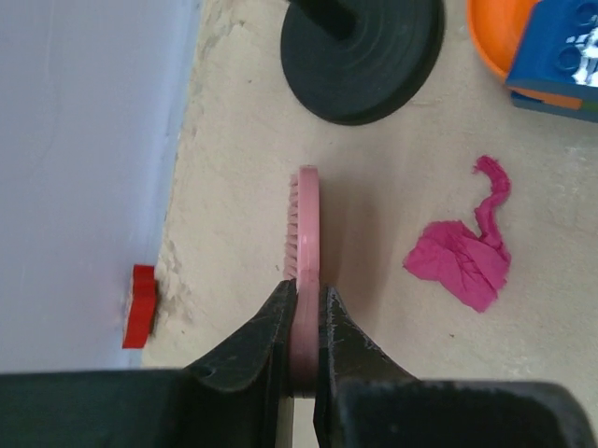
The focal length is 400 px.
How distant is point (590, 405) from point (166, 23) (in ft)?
1.312

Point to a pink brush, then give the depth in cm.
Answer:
(306,224), 18.4 cm

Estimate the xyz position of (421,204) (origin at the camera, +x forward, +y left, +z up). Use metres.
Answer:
(0.234, -0.073, 0.011)

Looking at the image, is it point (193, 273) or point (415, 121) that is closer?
point (415, 121)

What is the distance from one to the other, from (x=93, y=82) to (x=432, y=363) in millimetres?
317

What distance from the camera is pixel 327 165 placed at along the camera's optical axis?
0.271 metres

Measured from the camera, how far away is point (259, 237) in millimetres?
305

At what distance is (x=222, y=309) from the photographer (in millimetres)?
327

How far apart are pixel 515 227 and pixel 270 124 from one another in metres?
0.182

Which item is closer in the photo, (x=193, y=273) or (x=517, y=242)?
(x=517, y=242)

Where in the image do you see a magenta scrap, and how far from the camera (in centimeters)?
(460, 260), 20.4 centimeters

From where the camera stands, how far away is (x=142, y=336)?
37.0 centimetres

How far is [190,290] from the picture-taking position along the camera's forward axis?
349mm

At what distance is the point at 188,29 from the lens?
351 millimetres

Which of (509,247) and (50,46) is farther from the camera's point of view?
(50,46)

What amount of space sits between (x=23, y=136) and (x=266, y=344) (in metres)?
0.291

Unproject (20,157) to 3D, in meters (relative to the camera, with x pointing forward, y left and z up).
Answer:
(0.298, 0.196, 0.047)

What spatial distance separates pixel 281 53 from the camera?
272 millimetres

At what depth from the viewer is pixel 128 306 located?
36.5 centimetres

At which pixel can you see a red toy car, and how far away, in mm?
(142, 306), 356 mm
